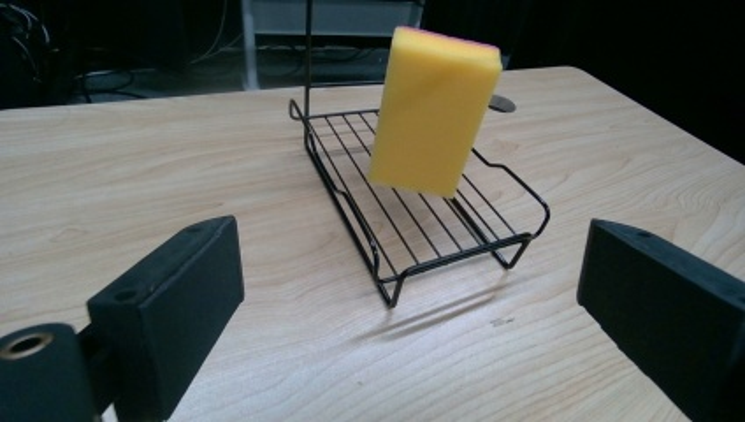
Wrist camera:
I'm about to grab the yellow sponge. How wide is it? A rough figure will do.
Side to side, the width of the yellow sponge is about 7 cm.
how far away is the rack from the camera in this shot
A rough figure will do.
Seen from the camera, the rack lies at a depth of 32 cm.
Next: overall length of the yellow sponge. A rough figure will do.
In the real world, the longest dimension of the yellow sponge is about 11 cm.
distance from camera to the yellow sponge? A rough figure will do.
The yellow sponge lies at roughly 23 cm from the camera.
